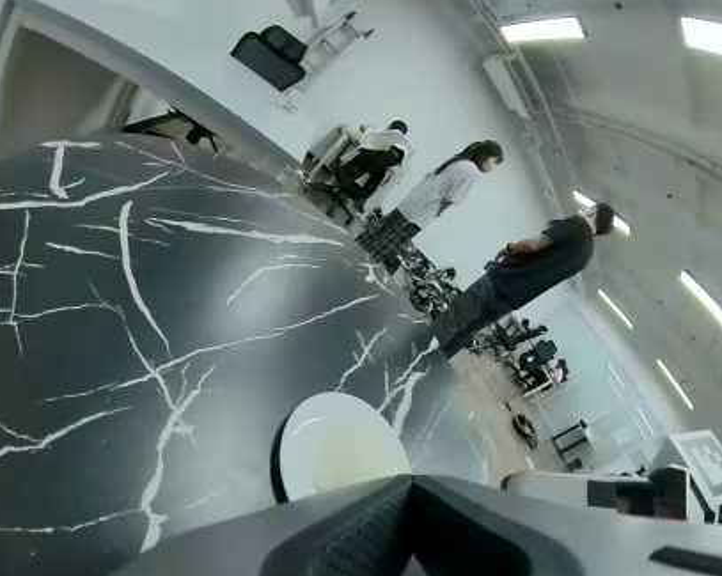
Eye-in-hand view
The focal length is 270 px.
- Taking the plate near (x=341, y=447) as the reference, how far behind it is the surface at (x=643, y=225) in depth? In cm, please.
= 282
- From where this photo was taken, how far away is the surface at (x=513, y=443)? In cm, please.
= 245
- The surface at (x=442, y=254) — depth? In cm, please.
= 493
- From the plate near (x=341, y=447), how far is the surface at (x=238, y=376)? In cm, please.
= 11
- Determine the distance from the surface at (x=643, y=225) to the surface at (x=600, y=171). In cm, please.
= 116
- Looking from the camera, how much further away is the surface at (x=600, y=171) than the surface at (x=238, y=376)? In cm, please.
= 313
